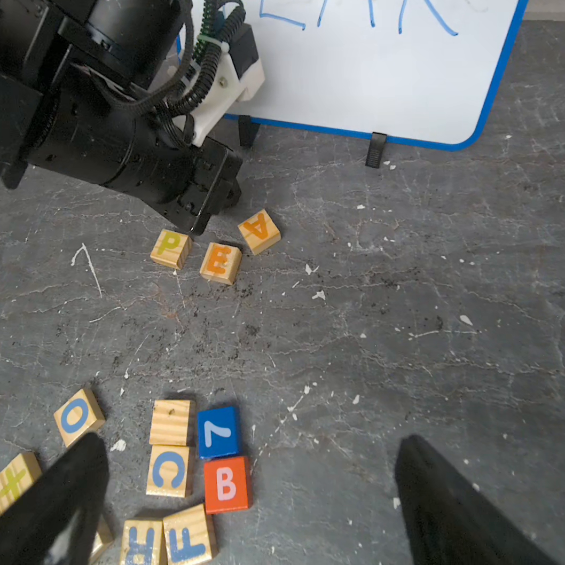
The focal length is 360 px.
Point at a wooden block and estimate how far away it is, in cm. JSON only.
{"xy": [191, 543], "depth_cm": 23.6}
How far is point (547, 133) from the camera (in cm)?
33.0
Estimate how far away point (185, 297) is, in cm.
33.2
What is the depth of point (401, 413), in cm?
25.6
